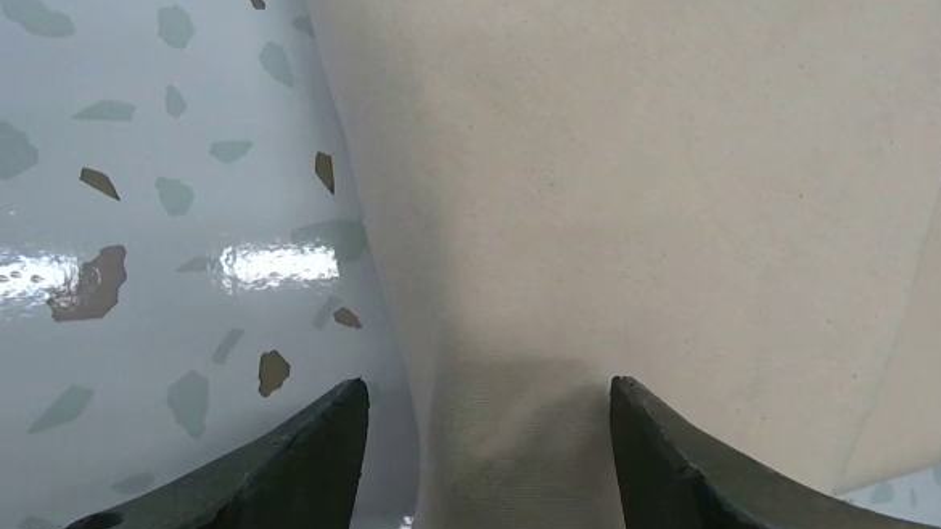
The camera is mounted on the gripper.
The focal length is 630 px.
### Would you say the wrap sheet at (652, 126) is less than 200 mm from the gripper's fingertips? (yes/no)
yes

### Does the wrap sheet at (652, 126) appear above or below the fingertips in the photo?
above

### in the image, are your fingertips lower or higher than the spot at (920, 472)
higher

